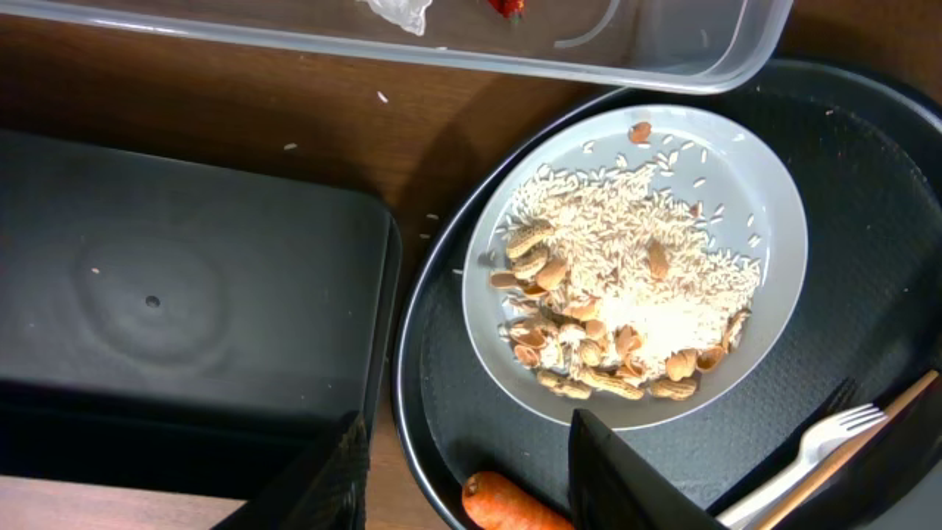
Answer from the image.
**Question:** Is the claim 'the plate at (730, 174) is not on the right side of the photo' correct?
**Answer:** no

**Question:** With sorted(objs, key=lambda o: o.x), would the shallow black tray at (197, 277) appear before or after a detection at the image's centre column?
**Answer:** before

